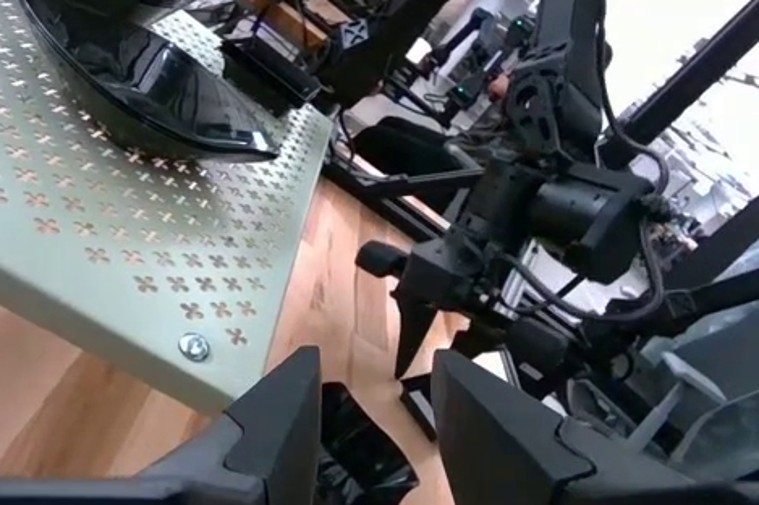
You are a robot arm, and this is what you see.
[request] gripper to the green rack at (60, 199): go left or go right? Answer in a sentence.
[reply] It's left for the green rack at (60, 199).
[request] Does the TCP fall short of the green rack at (60, 199) after 3 cm along its heading? Write 1 for yes and 0 for no.
[reply] 1
[request] How big a vertical shift, in the end effector's frame, aims the gripper at the green rack at (60, 199) (cm)? Answer in a sentence.
[reply] That's 2.4 cm up, gripper frame.
